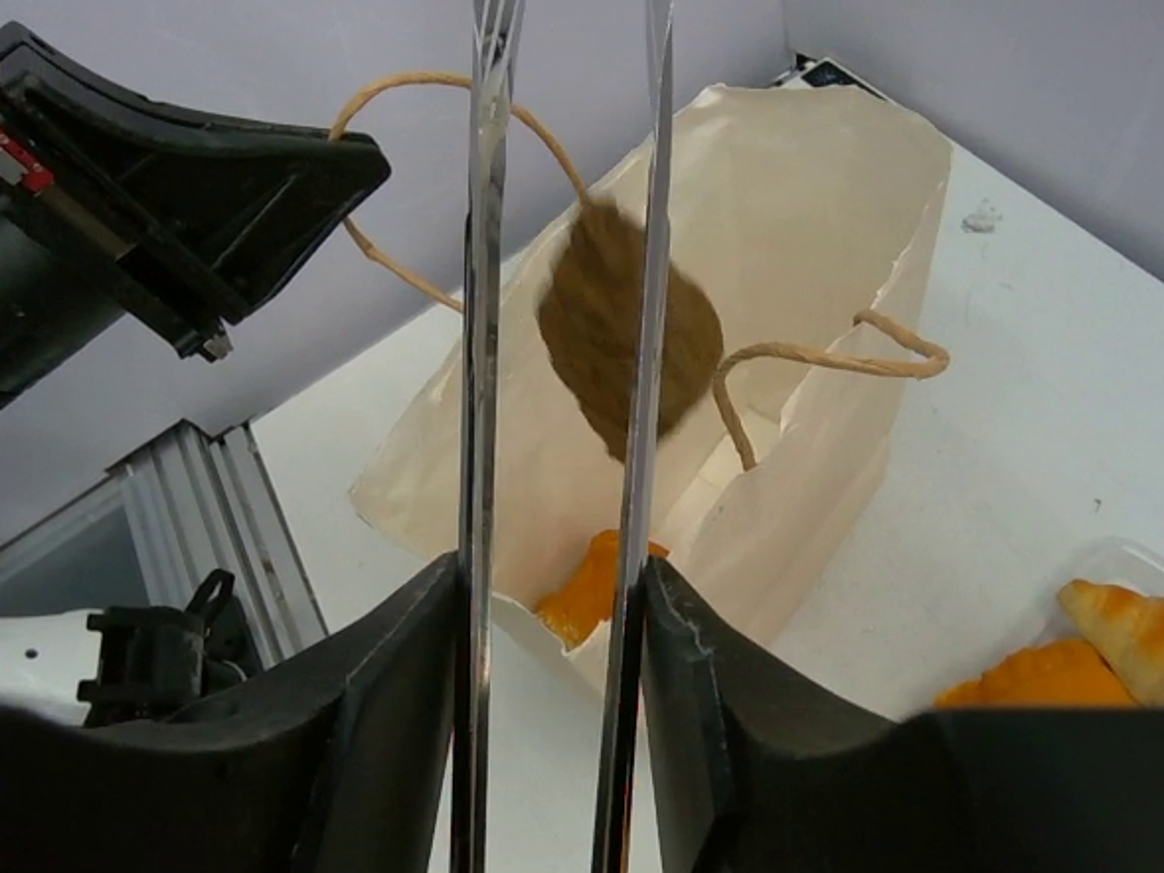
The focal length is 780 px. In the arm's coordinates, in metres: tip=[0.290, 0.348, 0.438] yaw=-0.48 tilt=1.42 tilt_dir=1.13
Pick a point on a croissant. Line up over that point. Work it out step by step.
Croissant: pixel (1159, 642)
Where the gripper would land: (736, 825)
Offset right in the image ≈ 0.247 m
Offset up in the image ≈ 0.079 m
Image right, in the arm's axes = (cos(yaw), sin(yaw)) = (cos(-0.48), sin(-0.48)) = (0.887, -0.462)
Image up, in the arm's axes = (-sin(yaw), cos(yaw)) = (0.462, 0.887)
Move = offset right · image right + offset up · image up = 0.247 · (0.887, -0.462) + 0.079 · (0.462, 0.887) = (0.256, -0.044) m
Goal = tip + move = (0.290, 0.348) + (0.256, -0.044) = (0.546, 0.304) m
Distance to move = √(0.256² + (-0.044)²) = 0.260 m
Already lined up (within 0.02 m)? 0.260 ≥ 0.02, so no
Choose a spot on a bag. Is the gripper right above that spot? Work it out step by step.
Bag: pixel (807, 198)
Where the gripper would land: (736, 825)
Offset right in the image ≈ 0.081 m
Offset up in the image ≈ 0.260 m
Image right, in the arm's axes = (cos(yaw), sin(yaw)) = (cos(-0.48), sin(-0.48)) = (0.887, -0.462)
Image up, in the arm's axes = (-sin(yaw), cos(yaw)) = (0.462, 0.887)
Move = offset right · image right + offset up · image up = 0.081 · (0.887, -0.462) + 0.260 · (0.462, 0.887) = (0.192, 0.193) m
Goal = tip + move = (0.290, 0.348) + (0.192, 0.193) = (0.482, 0.541) m
Distance to move = √(0.192² + 0.193²) = 0.272 m
Lined up (within 0.02 m)? 0.272 ≥ 0.02, so no
